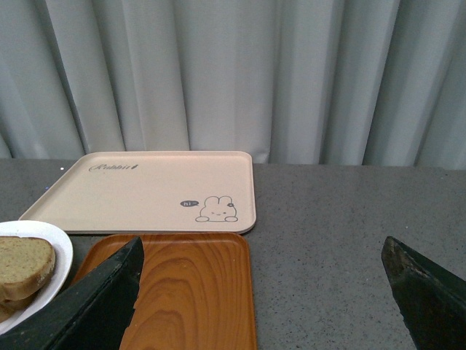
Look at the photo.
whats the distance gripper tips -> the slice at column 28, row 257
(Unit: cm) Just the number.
36.6

